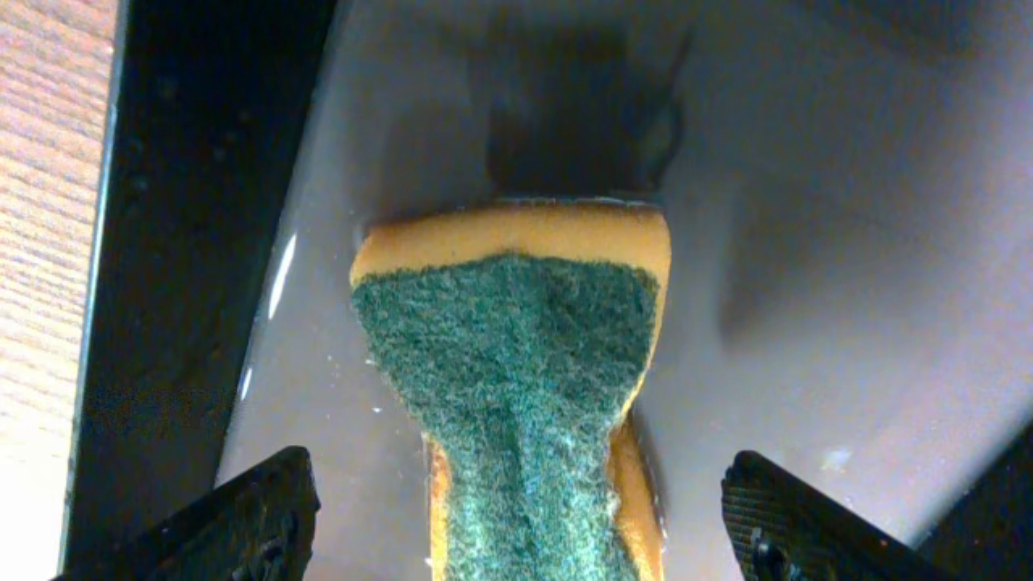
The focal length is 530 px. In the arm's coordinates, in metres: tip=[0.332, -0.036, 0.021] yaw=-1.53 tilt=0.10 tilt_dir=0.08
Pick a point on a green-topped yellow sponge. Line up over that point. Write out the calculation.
Green-topped yellow sponge: at (509, 372)
Going straight down, the gripper lands at: (514, 476)
Gap right in the image ~ -0.001 m
Gap up in the image ~ 0.021 m
Image right, in the arm's axes = (cos(yaw), sin(yaw)) = (cos(-1.53), sin(-1.53)) = (0.041, -0.999)
Image up, in the arm's axes = (-sin(yaw), cos(yaw)) = (0.999, 0.041)
Move = gap right * image right + gap up * image up = -0.001 * (0.041, -0.999) + 0.021 * (0.999, 0.041) = (0.021, 0.002) m
Target = tip + move = (0.332, -0.036) + (0.021, 0.002) = (0.353, -0.034) m
Length of the move = sqrt(0.021**2 + 0.002**2) = 0.021 m
Lined up to begin with (within 0.02 m)? 0.021 >= 0.02, so no
